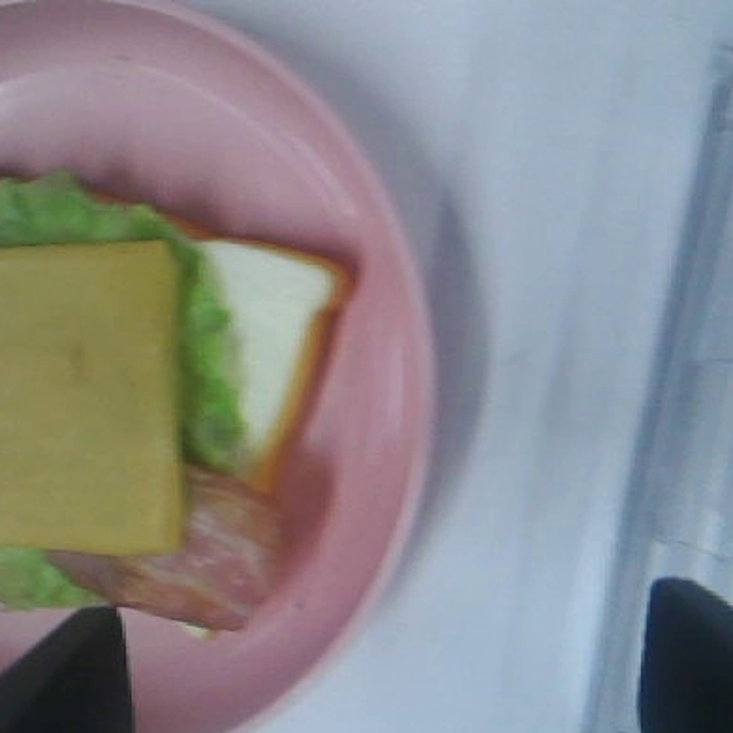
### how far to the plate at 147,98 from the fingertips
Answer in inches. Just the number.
7.2

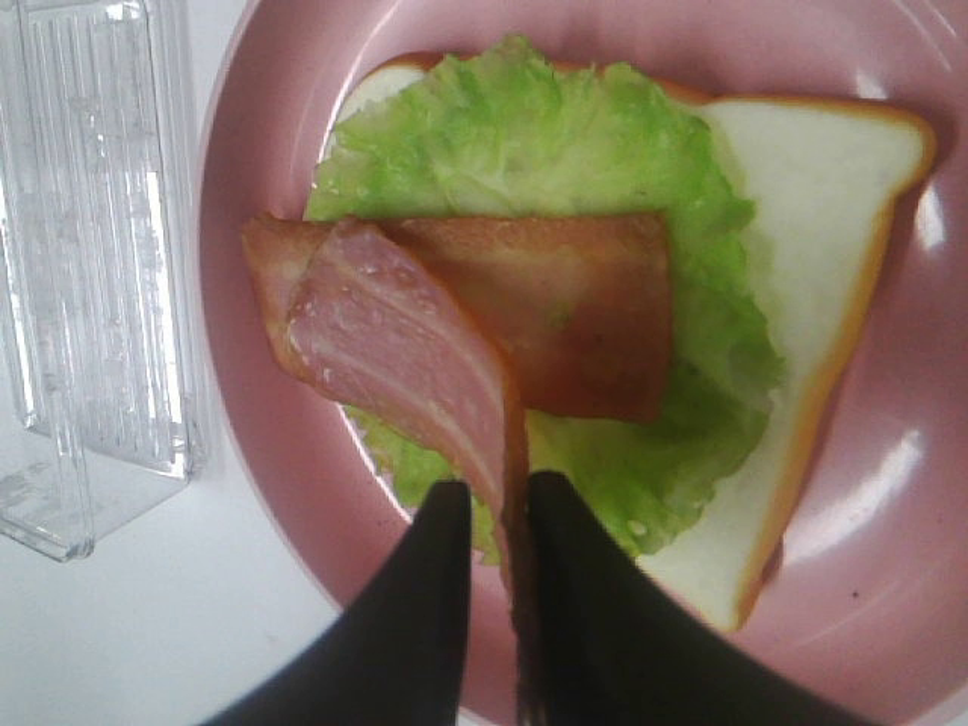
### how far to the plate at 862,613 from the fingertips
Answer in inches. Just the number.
3.4

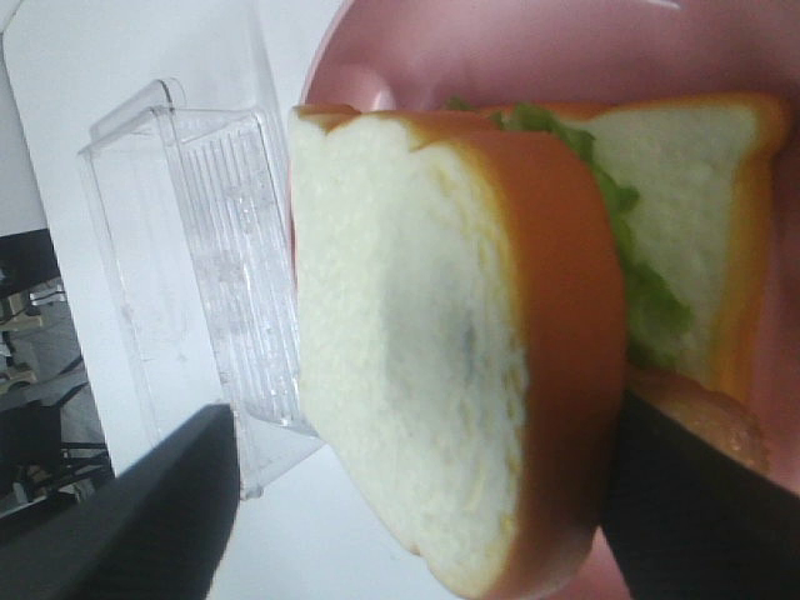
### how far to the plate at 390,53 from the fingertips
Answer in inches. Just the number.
5.2

